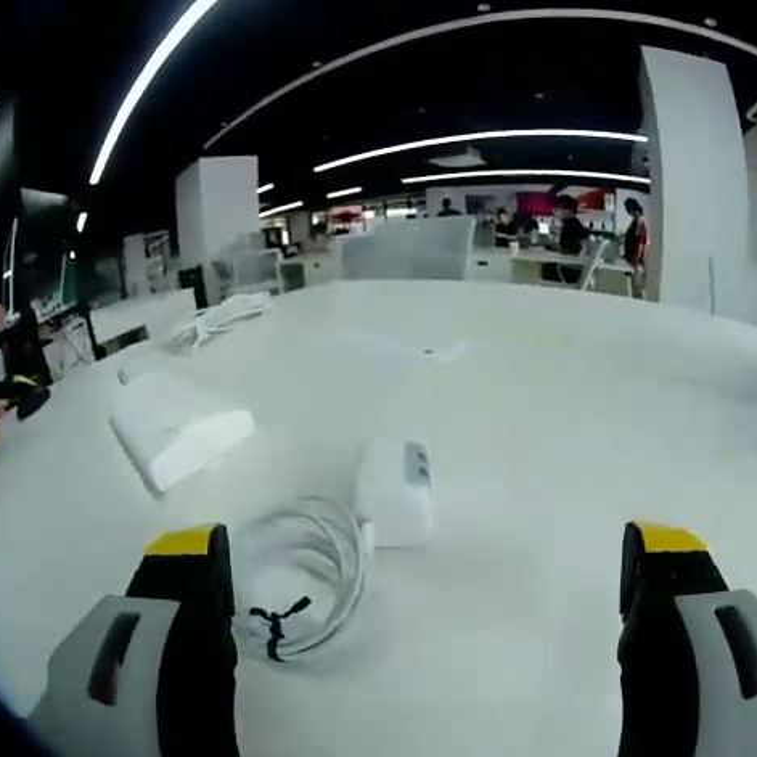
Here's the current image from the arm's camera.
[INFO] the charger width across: 0.032 metres
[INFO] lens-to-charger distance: 0.133 metres
